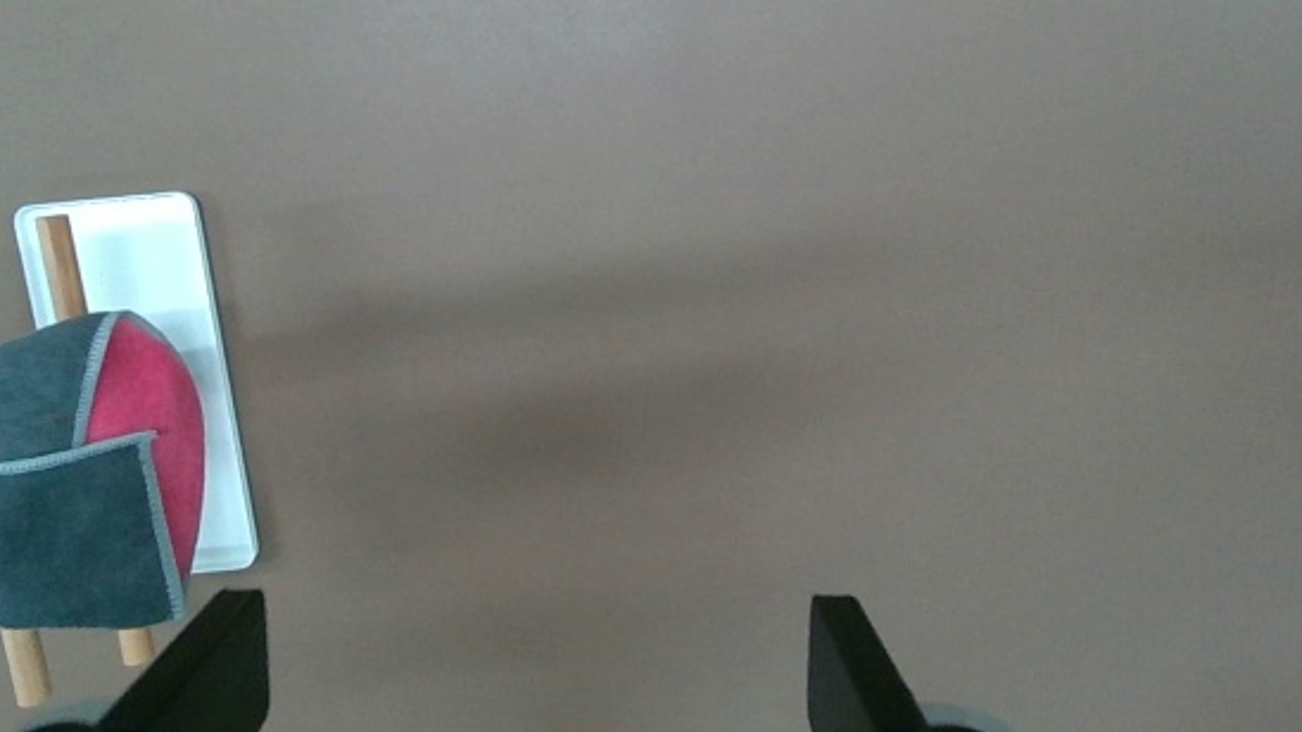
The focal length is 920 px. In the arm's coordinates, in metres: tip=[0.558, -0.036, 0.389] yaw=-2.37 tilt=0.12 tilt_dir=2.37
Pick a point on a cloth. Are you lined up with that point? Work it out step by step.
Cloth: pixel (60, 486)
Spot straight below the gripper: (581, 230)
Offset right in the image ≈ -0.251 m
Offset up in the image ≈ -0.096 m
Image right, in the arm's axes = (cos(yaw), sin(yaw)) = (cos(-2.37), sin(-2.37)) = (-0.717, -0.697)
Image up, in the arm's axes = (-sin(yaw), cos(yaw)) = (0.697, -0.717)
Move = offset right × image right + offset up × image up = -0.251 × (-0.717, -0.697) + (-0.096) × (0.697, -0.717) = (0.113, 0.244) m
New position = tip + move = (0.558, -0.036) + (0.113, 0.244) = (0.671, 0.208) m
Length of the move = √(0.113² + 0.244²) = 0.269 m
Lined up (within 0.02 m)? 0.269 ≥ 0.02, so no
